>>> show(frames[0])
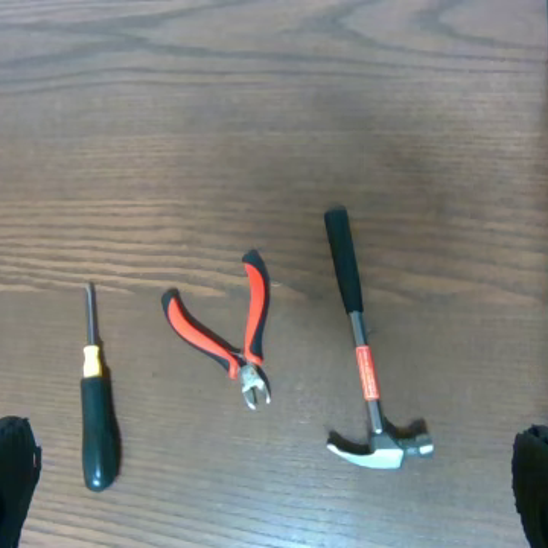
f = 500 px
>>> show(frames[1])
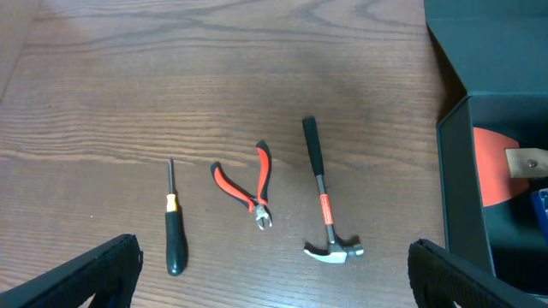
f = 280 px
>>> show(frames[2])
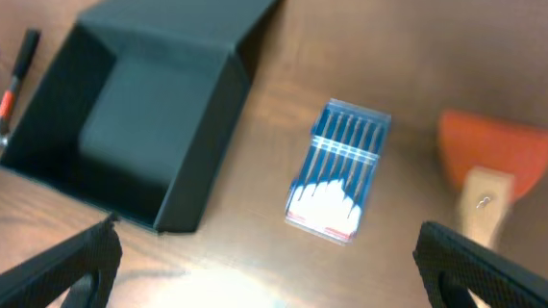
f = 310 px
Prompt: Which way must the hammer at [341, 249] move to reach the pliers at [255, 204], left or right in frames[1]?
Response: left

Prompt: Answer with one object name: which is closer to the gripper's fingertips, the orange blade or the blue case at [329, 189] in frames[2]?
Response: blue case

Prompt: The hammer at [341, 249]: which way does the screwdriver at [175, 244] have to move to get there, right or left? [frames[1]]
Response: right

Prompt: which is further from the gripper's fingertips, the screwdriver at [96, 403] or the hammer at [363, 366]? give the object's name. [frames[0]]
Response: screwdriver

